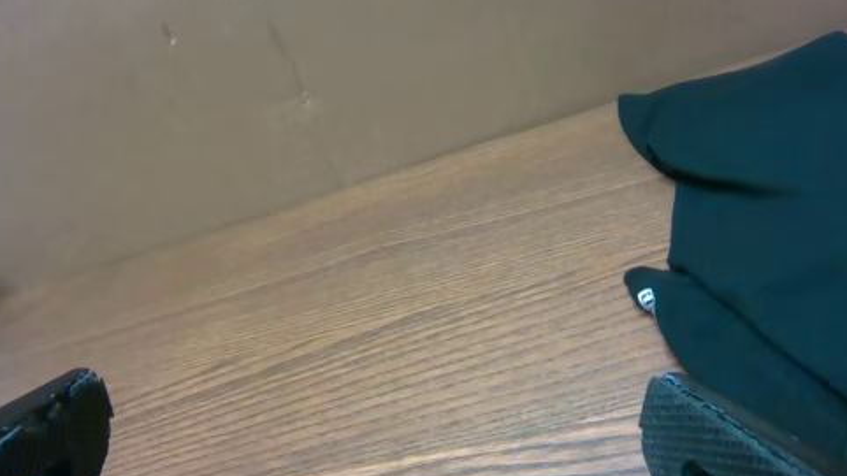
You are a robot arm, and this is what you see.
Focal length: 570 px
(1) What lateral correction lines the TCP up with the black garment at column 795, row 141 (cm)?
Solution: 29.5 centimetres right
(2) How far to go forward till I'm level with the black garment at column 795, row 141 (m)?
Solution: 0.308 metres
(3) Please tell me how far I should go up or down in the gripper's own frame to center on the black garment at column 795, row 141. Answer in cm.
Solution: 6.1 centimetres down
